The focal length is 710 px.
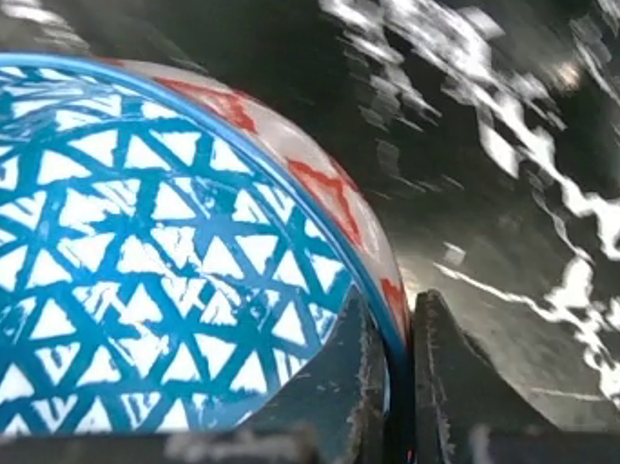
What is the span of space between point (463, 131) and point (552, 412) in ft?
0.350

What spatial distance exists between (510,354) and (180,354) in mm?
119

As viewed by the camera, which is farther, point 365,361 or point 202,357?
point 202,357

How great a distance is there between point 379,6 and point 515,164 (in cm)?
7.1

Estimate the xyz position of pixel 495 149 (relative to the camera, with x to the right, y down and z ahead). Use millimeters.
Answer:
(63, -28, 236)

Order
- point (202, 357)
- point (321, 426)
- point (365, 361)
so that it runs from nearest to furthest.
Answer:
point (321, 426) → point (365, 361) → point (202, 357)

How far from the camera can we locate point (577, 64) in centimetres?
22.0

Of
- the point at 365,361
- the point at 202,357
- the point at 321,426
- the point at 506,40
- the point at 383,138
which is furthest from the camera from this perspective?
the point at 383,138

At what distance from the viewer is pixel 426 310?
0.126 metres

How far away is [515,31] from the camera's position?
0.225 metres

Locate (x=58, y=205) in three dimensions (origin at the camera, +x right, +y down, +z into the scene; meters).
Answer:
(-0.064, -0.007, 0.193)

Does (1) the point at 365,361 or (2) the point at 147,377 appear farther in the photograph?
(2) the point at 147,377

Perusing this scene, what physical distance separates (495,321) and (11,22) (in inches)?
8.77

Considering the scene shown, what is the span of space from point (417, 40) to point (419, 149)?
0.122ft

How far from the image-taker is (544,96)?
22.6cm

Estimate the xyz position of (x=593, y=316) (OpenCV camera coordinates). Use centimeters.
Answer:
(9.8, 2.9, 23.6)

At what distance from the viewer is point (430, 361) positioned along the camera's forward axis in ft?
0.329

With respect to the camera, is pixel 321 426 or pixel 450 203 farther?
pixel 450 203

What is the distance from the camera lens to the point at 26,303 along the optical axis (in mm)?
198

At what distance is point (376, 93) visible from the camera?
24.8cm

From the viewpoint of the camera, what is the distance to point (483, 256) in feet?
0.808

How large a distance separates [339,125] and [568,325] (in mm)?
108

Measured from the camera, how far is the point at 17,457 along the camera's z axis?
36mm
